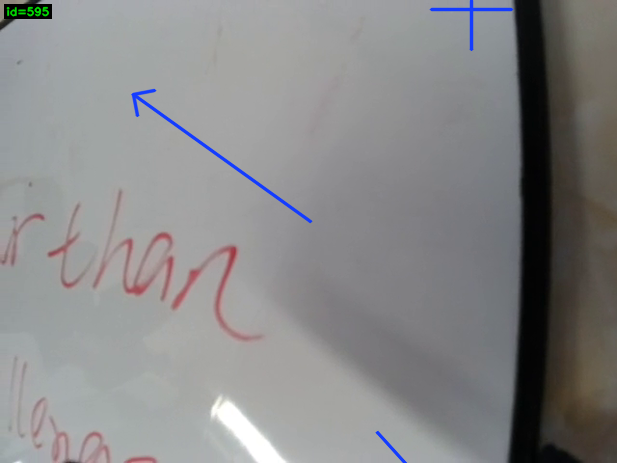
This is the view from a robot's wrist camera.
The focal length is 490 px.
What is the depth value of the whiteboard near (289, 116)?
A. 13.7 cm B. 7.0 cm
A
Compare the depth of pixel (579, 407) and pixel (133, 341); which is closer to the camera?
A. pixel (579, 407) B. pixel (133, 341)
A
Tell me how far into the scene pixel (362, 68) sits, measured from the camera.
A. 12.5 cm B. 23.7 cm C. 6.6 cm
A
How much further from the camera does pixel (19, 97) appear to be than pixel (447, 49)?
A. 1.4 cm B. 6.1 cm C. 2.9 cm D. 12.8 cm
D
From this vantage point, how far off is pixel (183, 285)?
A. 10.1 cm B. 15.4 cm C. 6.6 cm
B
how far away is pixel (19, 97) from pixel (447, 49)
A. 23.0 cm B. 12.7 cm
A
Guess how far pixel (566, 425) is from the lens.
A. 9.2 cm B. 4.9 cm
A
